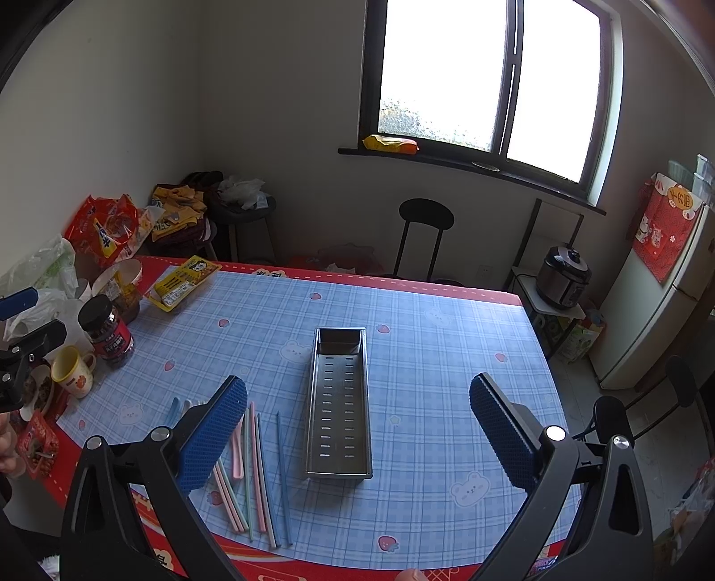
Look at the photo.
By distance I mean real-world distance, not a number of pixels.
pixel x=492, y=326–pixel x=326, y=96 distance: 1.16 m.
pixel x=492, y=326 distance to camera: 0.60 m.
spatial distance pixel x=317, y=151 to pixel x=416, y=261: 0.78 m.
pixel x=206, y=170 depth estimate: 1.24 m.
